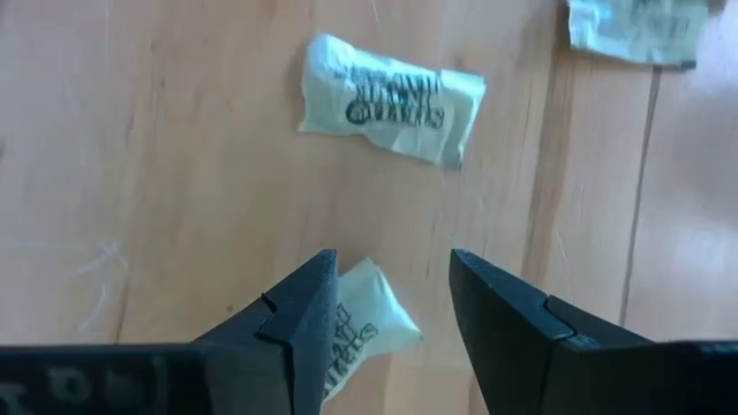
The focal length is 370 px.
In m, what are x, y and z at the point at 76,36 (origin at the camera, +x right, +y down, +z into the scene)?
(-0.089, -0.052, 0.114)

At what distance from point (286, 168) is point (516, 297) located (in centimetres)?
8.0

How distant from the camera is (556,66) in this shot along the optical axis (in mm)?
138

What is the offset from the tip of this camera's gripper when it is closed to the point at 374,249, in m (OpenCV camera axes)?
(-0.008, -0.004, 0.019)

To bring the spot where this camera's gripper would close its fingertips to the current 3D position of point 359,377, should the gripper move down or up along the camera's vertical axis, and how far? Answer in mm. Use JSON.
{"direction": "down", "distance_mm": 40}

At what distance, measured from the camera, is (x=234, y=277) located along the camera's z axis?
0.121 m

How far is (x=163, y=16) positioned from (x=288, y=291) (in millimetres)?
100

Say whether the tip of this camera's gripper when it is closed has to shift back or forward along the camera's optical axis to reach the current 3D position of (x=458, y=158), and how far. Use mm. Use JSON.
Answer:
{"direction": "forward", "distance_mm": 22}

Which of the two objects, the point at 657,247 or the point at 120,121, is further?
the point at 657,247

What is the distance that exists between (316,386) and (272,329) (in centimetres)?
2.5

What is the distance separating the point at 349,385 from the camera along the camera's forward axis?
12.7cm

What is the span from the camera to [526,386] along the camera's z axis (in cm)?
6.9

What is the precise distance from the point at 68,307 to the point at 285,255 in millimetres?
67

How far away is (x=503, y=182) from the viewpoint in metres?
0.135

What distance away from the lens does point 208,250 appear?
120 millimetres

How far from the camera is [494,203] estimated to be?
0.134 m

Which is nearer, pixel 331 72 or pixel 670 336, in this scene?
pixel 331 72

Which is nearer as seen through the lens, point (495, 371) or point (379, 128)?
point (495, 371)

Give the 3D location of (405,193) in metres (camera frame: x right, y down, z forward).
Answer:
(0.014, -0.004, 0.130)

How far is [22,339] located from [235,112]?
0.308 feet

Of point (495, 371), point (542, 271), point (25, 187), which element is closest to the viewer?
point (495, 371)

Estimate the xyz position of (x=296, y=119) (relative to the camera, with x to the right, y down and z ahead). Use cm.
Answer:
(-2.3, -2.9, 12.4)

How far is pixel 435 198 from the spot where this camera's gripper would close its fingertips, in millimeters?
33

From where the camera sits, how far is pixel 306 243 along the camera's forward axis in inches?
4.91

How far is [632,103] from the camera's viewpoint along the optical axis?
0.468 feet

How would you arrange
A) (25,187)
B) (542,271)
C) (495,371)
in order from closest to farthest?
(495,371)
(25,187)
(542,271)
